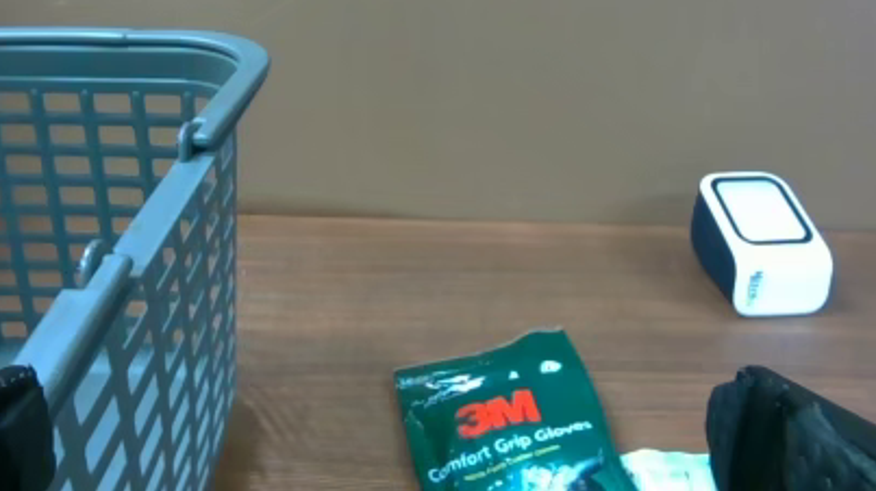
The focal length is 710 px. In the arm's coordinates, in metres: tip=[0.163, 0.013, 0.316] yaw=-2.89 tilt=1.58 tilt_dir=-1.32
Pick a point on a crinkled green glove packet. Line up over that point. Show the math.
Crinkled green glove packet: at (516, 463)
Where the gripper would land: below the picture
Error right in the picture ≈ 0.081 m
Error up in the picture ≈ 0.249 m
Picture right, in the arm's axes = (cos(yaw), sin(yaw)) = (cos(-2.89), sin(-2.89)) = (-0.969, -0.249)
Picture up, in the arm's axes = (-sin(yaw), cos(yaw)) = (0.249, -0.969)
Move = error right × picture right + error up × picture up = 0.081 × (-0.969, -0.249) + 0.249 × (0.249, -0.969) = (-0.016, -0.261) m
New position = tip + move = (0.163, 0.013) + (-0.016, -0.261) = (0.147, -0.248) m
Distance to move = √((-0.016)² + (-0.261)²) = 0.261 m
Lined up before the move (within 0.02 m)? 0.261 ≥ 0.02, so no
